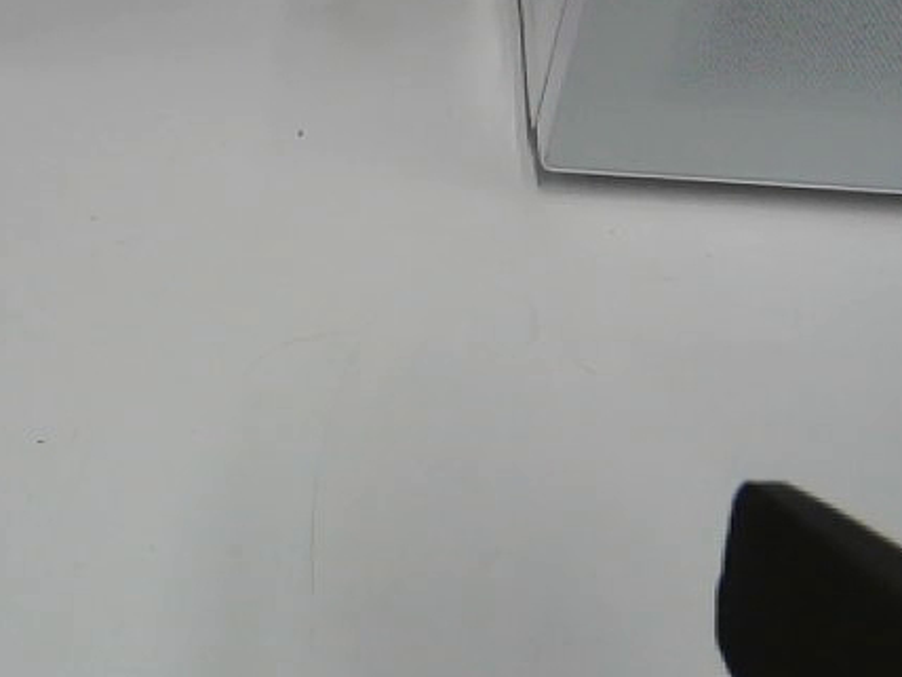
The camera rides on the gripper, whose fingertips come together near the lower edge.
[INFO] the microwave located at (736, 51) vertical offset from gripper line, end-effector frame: up by 4 cm
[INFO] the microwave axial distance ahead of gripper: 37 cm
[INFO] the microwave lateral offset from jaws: right by 19 cm
